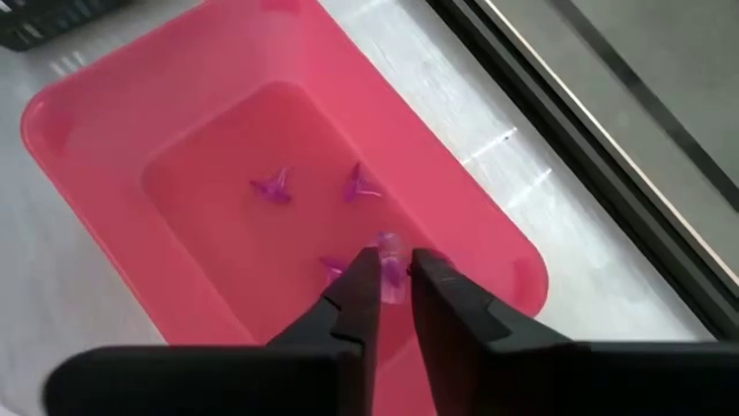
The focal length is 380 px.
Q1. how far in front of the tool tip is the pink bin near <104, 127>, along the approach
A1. Around 7.0 cm

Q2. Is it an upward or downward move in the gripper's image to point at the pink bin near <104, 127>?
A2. Up

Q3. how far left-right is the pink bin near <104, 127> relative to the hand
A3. Left by 12.8 cm

